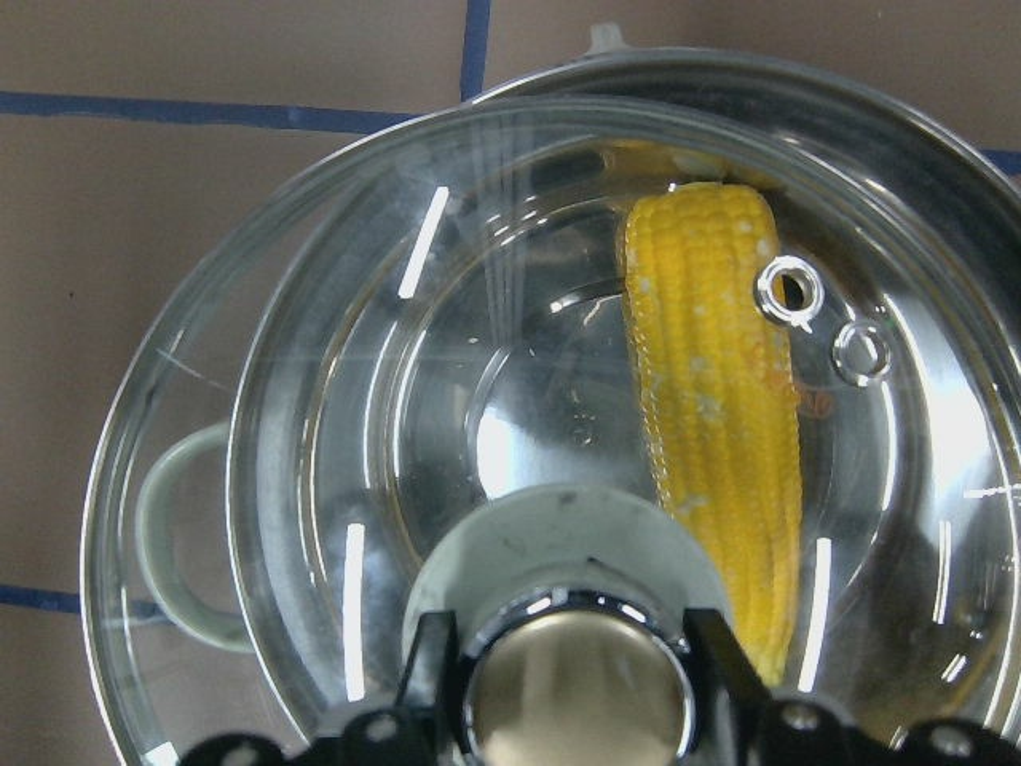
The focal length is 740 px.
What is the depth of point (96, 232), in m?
0.345
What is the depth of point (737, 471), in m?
0.234
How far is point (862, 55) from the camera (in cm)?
30.6
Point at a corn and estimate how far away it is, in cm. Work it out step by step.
Position in the image: (713, 363)
Endpoints: (650, 444), (796, 426)
Size in the image = √((796 - 650)² + (444 - 426)²) = 147 px
True size ≈ 4.6 cm
Distance = focal length · true size / size in the image = 740 · 4.6 / 147 = 23.2 cm
